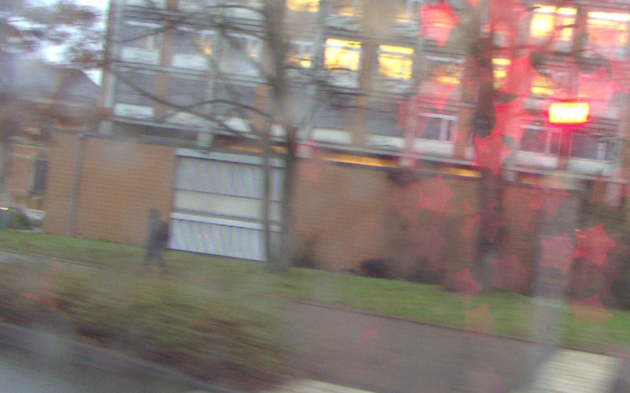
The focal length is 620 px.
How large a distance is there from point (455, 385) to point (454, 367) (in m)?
0.95

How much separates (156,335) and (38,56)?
4.94 meters

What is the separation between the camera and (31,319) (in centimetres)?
888

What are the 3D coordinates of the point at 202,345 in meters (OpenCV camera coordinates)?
(-1.22, 1.58, 6.98)

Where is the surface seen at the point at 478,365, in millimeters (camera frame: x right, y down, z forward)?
(2392, 2384, 8698)

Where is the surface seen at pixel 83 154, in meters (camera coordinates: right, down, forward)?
(-10.79, -1.82, 32.34)

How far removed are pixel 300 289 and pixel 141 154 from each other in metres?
17.5

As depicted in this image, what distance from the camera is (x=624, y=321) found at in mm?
16299

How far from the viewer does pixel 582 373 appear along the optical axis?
28.0 feet

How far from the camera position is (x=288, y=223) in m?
18.7

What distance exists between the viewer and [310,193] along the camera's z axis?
1147 inches

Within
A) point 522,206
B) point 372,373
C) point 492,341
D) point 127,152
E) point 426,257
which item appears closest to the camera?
point 372,373

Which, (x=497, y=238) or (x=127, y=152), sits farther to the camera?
(x=127, y=152)

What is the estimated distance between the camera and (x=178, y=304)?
787 cm

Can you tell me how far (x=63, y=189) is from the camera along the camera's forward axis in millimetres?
32486

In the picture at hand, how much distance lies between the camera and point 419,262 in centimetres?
2742

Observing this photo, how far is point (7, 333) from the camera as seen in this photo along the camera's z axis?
8.35 m

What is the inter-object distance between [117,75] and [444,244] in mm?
19509

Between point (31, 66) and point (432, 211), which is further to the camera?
point (432, 211)

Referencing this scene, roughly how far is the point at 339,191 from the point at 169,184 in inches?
321

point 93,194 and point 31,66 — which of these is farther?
point 93,194

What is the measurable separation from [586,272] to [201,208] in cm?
1778

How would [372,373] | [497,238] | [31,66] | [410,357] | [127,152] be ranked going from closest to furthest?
[372,373] → [410,357] → [31,66] → [497,238] → [127,152]
